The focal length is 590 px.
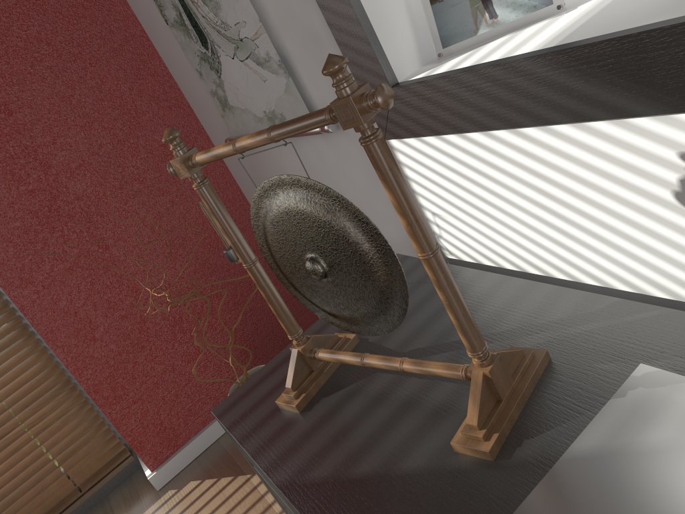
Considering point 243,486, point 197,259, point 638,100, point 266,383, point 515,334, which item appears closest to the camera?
point 638,100

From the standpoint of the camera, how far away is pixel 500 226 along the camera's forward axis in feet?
3.55

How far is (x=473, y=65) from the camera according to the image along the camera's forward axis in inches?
34.5

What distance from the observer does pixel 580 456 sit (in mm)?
671

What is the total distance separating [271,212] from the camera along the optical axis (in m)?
0.84

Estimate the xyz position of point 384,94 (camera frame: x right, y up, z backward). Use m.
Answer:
(0.04, 0.16, -0.59)

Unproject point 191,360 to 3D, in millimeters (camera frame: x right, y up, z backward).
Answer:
(-552, -378, -2170)

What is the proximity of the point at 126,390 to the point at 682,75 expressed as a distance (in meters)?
1.93

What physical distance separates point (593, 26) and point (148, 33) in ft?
5.23

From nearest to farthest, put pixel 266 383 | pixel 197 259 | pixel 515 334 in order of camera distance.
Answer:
pixel 515 334 → pixel 266 383 → pixel 197 259

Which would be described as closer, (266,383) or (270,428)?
(270,428)

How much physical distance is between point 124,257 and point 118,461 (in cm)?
81

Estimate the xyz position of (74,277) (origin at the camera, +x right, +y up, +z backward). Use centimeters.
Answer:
(-88, -7, -194)

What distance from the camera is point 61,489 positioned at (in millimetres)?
2171

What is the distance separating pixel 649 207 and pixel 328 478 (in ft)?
1.90

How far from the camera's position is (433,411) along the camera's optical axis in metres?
0.85

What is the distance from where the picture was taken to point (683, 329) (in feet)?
2.45

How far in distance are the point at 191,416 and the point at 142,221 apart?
2.43 ft

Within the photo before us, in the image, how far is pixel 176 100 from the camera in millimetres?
2033

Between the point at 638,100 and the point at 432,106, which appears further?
the point at 432,106

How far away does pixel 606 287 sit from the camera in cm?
96

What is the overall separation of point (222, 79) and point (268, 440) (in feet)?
3.42

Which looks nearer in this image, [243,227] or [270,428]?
[270,428]
